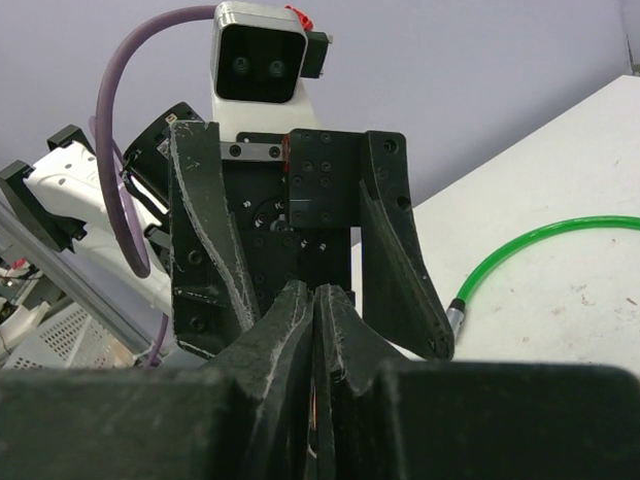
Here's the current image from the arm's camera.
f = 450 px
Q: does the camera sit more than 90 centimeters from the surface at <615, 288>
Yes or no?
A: no
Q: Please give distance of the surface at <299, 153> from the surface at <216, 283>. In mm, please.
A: approx. 72 millimeters
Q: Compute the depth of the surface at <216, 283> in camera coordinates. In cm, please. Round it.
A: approx. 20 centimeters
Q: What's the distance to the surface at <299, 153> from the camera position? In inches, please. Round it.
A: approx. 8 inches
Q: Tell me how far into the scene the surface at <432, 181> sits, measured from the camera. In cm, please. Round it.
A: approx. 84 centimeters
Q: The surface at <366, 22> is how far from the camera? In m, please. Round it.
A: approx. 0.69 meters
